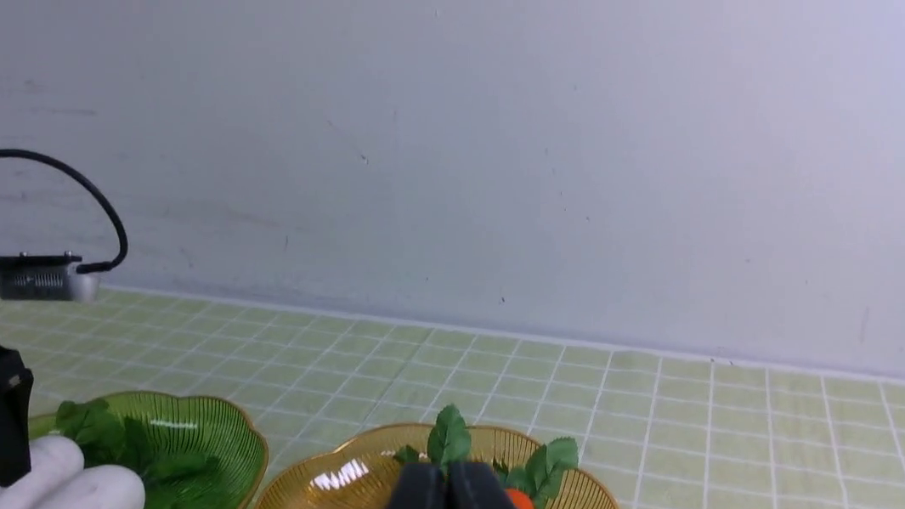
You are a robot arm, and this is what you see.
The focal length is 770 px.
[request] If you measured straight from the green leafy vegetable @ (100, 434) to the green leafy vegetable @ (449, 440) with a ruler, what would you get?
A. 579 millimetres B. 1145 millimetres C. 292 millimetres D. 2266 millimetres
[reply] C. 292 millimetres
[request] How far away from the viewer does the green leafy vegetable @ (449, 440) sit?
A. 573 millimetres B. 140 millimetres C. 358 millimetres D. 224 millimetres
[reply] A. 573 millimetres
